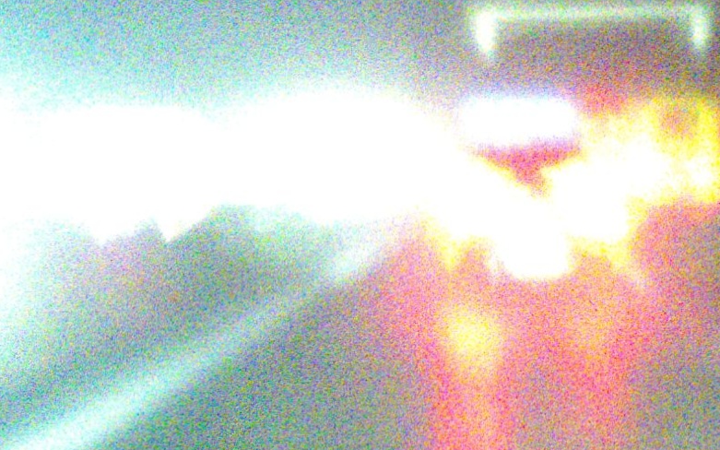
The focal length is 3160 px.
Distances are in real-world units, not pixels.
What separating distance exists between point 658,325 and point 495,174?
2166 mm

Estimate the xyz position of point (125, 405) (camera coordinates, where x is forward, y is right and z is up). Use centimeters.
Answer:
(1797, -132, -101)

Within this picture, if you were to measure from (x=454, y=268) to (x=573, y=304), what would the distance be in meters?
1.23

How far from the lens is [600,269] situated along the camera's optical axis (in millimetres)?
30644

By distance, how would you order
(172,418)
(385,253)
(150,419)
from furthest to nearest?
(385,253) → (172,418) → (150,419)

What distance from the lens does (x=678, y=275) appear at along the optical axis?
30.7m

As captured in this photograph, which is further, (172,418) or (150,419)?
(172,418)

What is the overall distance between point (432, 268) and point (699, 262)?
8.57 feet

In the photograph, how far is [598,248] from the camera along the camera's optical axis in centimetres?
3062

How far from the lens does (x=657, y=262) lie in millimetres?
30812

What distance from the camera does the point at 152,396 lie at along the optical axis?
62.5 ft

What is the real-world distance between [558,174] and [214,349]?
26.3 ft

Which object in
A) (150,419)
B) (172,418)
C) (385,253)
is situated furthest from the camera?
(385,253)

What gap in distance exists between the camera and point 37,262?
68.9ft

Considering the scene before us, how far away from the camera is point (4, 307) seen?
800 inches

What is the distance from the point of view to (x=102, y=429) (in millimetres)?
16923

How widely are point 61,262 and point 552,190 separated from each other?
9004 mm

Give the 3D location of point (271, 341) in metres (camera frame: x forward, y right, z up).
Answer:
(26.30, -0.73, -0.96)

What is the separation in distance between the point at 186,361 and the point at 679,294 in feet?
32.7

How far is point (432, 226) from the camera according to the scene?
101 feet

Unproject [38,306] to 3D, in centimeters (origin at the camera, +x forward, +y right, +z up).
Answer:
(2165, -219, -55)

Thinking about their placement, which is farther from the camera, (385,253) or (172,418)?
(385,253)
